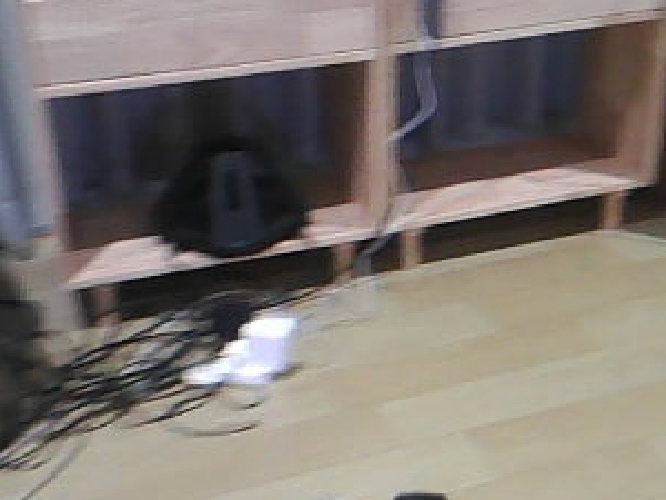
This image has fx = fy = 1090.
[request] How far away does the spot at x=147, y=58 sit from the point where this was shot? Give it in metres. Digits only.
[reply] 1.79
[request] How far away does the spot at x=149, y=238 sit from the point where this was shot? Give it in metres. Digits only.
[reply] 2.04
[request] How far away does the spot at x=3, y=172 sit from the point where this was shot? Give it in metres. Digits only.
[reply] 2.20
[request] How far away does the spot at x=289, y=416 sit from the point where this was shot? Give it in metres. Digits only.
[reply] 1.73
[request] How far away does the spot at x=267, y=285 sit from the point where this was shot? Give it in metres. Digits only.
[reply] 2.10
